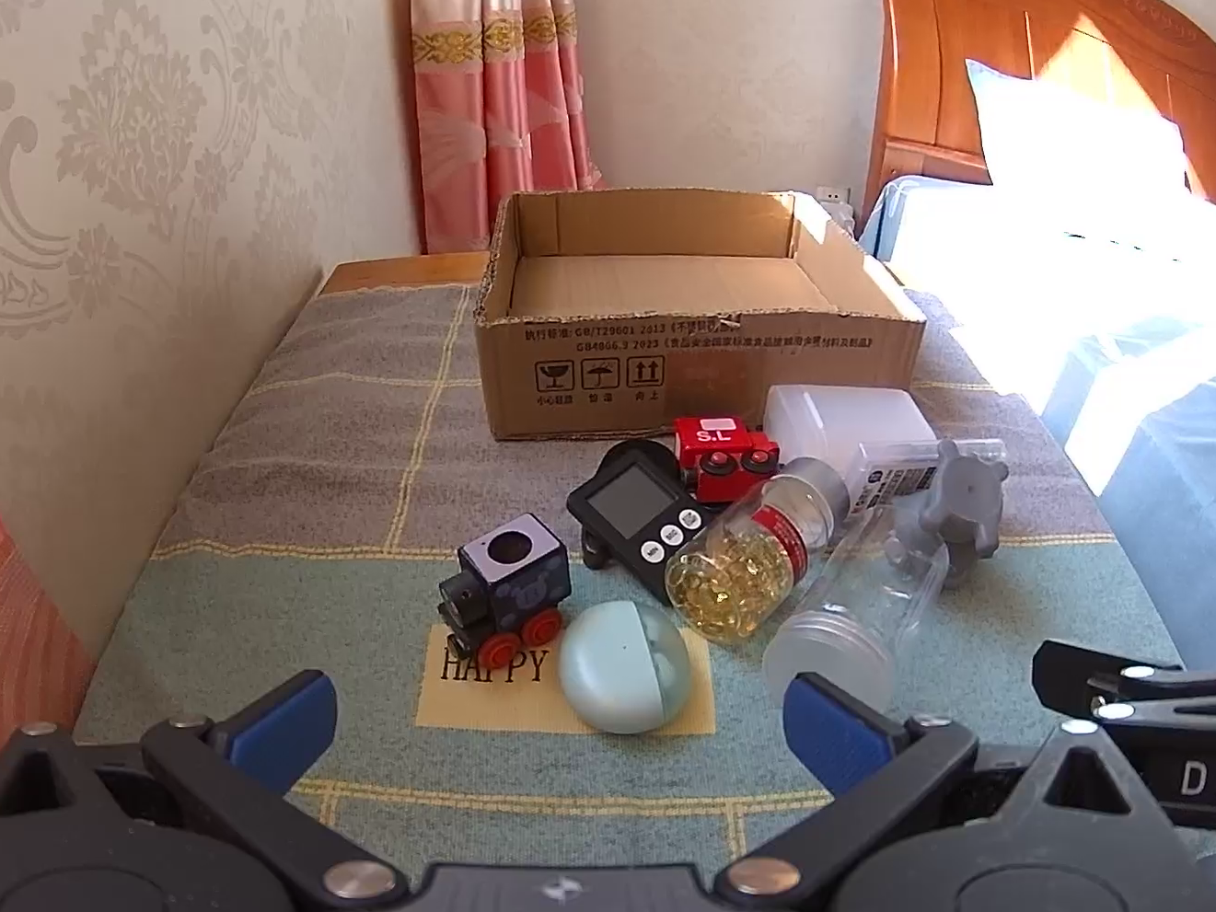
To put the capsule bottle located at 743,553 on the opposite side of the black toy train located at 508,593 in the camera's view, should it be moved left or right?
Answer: left
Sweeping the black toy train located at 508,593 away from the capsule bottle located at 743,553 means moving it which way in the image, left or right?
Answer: left
